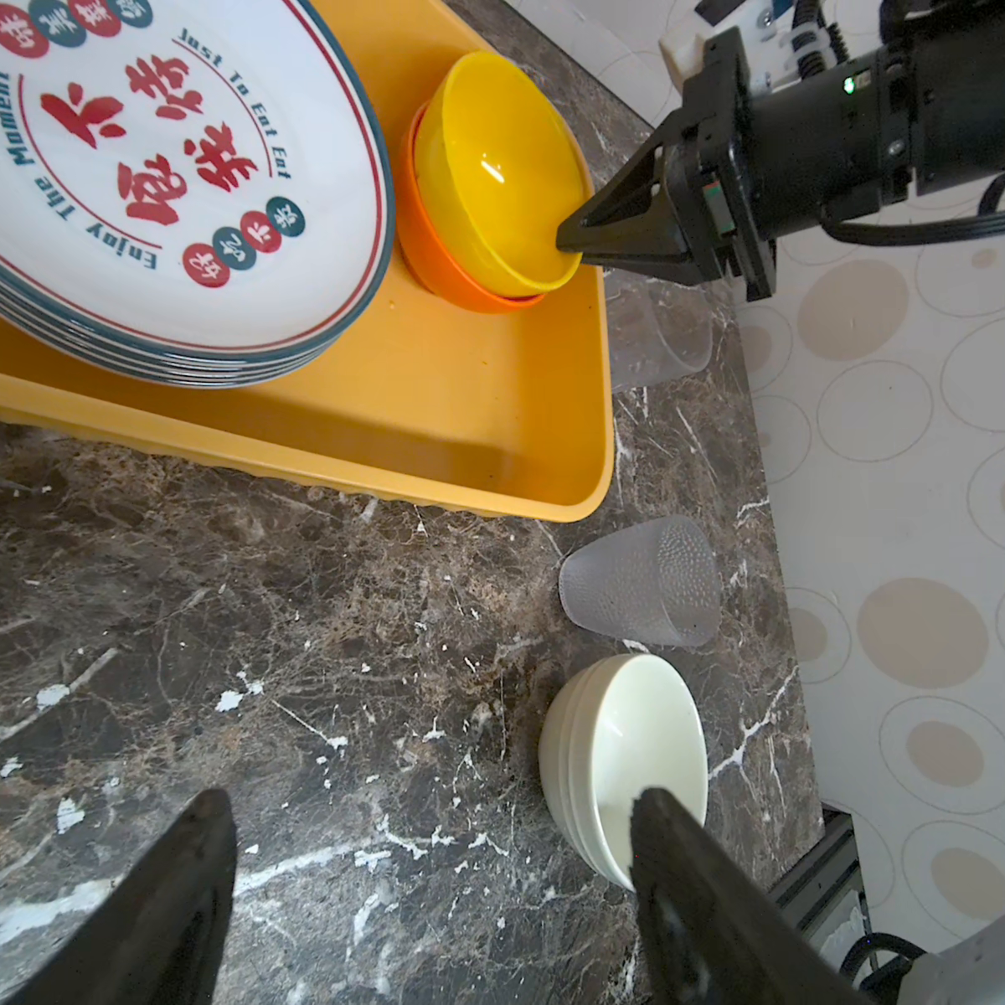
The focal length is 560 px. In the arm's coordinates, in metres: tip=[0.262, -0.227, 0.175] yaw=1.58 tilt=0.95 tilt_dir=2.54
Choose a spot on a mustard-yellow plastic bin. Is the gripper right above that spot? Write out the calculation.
Mustard-yellow plastic bin: pixel (453, 409)
Spot straight below the gripper: (158, 737)
Gap right in the image ≈ 0.148 m
Gap up in the image ≈ 0.166 m
Image right, in the arm's axes = (cos(yaw), sin(yaw)) = (cos(1.58), sin(1.58)) = (-0.009, 1.000)
Image up, in the arm's axes = (-sin(yaw), cos(yaw)) = (-1.000, -0.009)
Move = gap right · image right + gap up · image up = 0.148 · (-0.009, 1.000) + 0.166 · (-1.000, -0.009) = (-0.167, 0.147) m
Target = tip + move = (0.262, -0.227) + (-0.167, 0.147) = (0.095, -0.080) m
Distance to move = √((-0.167)² + 0.147²) = 0.222 m
Lined up (within 0.02 m)? 0.222 ≥ 0.02, so no
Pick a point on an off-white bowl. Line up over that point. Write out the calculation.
Off-white bowl: pixel (621, 738)
Spot straight below the gripper: (158, 737)
Gap right in the image ≈ 0.272 m
Gap up in the image ≈ -0.019 m
Image right, in the arm's axes = (cos(yaw), sin(yaw)) = (cos(1.58), sin(1.58)) = (-0.009, 1.000)
Image up, in the arm's axes = (-sin(yaw), cos(yaw)) = (-1.000, -0.009)
Move = gap right · image right + gap up · image up = 0.272 · (-0.009, 1.000) + (-0.019) · (-1.000, -0.009) = (0.017, 0.272) m
Target = tip + move = (0.262, -0.227) + (0.017, 0.272) = (0.279, 0.045) m
Distance to move = √(0.017² + 0.272²) = 0.273 m
Already lined up (within 0.02 m)? 0.273 ≥ 0.02, so no
